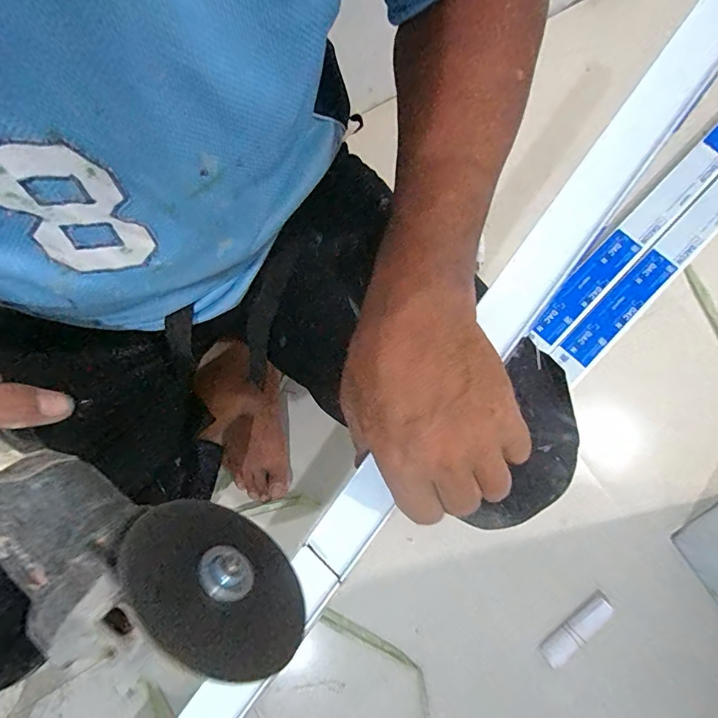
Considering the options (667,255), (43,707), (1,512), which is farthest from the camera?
(667,255)

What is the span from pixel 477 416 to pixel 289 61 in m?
0.200

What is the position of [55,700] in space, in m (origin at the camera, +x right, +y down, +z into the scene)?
(-0.427, 0.479, 0.622)

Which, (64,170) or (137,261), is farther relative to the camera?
(137,261)

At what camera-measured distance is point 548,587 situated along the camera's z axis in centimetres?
66.6

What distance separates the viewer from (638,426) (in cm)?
76.0

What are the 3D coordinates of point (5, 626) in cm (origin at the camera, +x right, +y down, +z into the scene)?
(-25.7, 19.4, 32.1)

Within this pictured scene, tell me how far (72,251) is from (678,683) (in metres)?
0.869

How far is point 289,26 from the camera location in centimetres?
19.5

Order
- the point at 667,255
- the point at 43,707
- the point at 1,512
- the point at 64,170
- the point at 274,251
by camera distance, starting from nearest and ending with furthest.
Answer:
1. the point at 64,170
2. the point at 1,512
3. the point at 274,251
4. the point at 43,707
5. the point at 667,255

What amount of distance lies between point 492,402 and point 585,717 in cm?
64.6

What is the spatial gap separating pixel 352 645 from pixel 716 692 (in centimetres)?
49.4

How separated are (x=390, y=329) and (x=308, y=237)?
0.581 feet

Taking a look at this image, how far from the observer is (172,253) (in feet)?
0.856

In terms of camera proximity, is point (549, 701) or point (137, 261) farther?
point (549, 701)

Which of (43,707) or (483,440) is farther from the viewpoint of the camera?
(43,707)

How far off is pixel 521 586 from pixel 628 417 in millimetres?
335

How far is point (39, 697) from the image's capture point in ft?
2.044

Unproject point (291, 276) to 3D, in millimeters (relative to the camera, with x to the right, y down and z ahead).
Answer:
(-60, -74, 397)

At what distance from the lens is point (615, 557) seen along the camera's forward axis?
0.677 metres

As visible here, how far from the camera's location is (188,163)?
8.22 inches

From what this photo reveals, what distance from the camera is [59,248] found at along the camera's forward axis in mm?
243

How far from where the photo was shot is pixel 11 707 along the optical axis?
0.615 metres
